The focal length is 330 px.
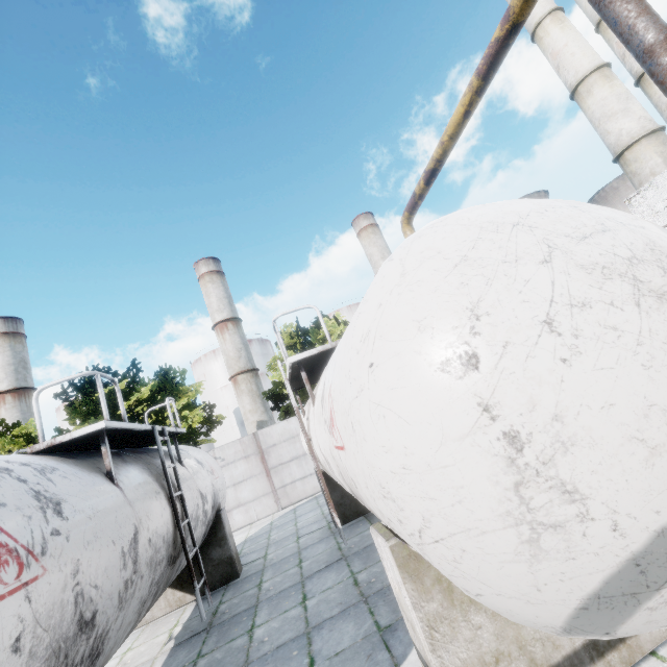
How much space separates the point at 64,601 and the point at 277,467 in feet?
44.2

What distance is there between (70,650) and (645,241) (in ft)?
17.9

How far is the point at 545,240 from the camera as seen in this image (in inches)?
77.2

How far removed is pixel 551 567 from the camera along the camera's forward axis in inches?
65.9

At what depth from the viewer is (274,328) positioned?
612cm

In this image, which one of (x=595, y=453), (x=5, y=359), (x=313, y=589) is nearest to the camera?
(x=595, y=453)

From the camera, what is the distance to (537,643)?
2.80 m

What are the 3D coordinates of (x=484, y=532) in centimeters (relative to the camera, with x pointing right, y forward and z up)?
(79, 176, -105)

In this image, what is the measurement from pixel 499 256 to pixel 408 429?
116cm

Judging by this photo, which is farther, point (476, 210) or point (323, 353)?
point (323, 353)

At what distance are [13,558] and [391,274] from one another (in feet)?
12.2

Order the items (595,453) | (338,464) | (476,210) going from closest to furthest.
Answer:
1. (595,453)
2. (476,210)
3. (338,464)

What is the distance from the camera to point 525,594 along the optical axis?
1806 millimetres

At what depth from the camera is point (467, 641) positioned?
2738mm

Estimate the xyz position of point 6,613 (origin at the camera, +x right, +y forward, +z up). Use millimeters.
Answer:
(-2375, 2424, -2034)

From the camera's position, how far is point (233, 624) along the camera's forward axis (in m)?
6.48

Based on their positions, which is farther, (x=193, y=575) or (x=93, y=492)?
(x=193, y=575)

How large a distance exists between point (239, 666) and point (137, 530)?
277 centimetres

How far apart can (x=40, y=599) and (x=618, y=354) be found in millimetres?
4449

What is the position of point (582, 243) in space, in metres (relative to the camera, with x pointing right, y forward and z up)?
(1.41, 1.89, 0.51)

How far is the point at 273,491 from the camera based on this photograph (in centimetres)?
1553

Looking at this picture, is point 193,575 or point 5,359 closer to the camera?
point 193,575

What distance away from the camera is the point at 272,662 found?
4.89m
